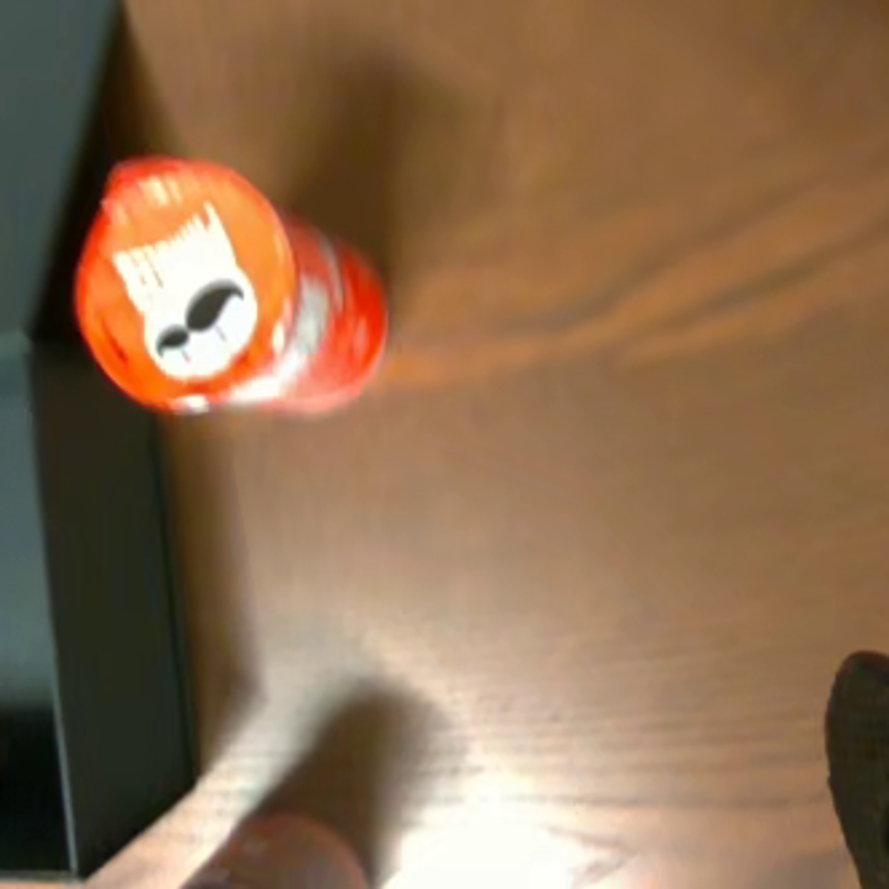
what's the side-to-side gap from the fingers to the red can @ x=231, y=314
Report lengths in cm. 5 centimetres left
